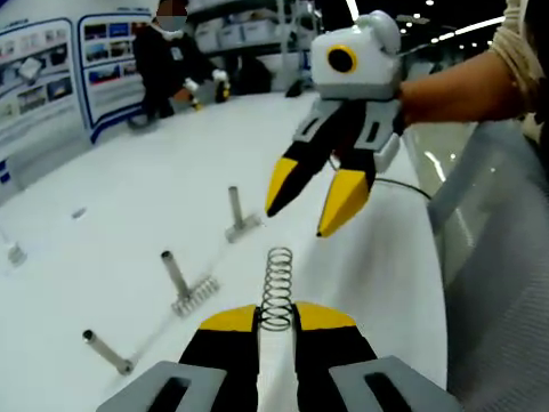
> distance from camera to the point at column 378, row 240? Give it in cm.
27.3cm
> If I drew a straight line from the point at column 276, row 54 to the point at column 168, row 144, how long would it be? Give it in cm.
218.2cm
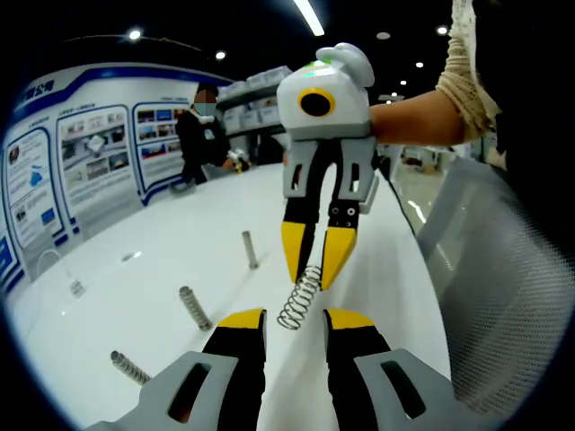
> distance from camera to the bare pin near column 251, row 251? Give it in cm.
26.8cm
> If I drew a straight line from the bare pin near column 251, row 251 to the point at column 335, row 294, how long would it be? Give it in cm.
13.1cm
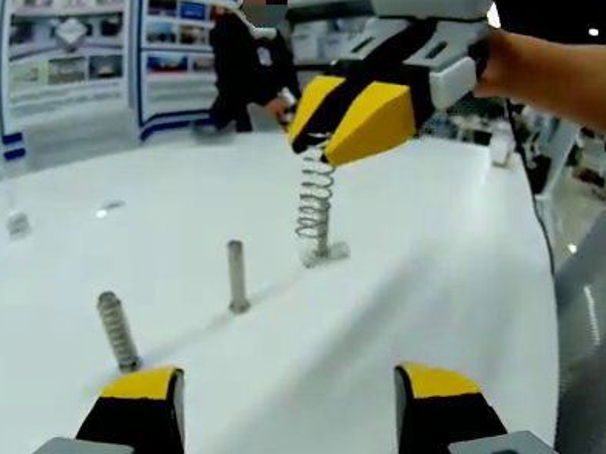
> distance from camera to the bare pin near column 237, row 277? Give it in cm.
24.1cm
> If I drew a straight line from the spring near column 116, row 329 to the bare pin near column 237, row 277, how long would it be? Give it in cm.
10.0cm
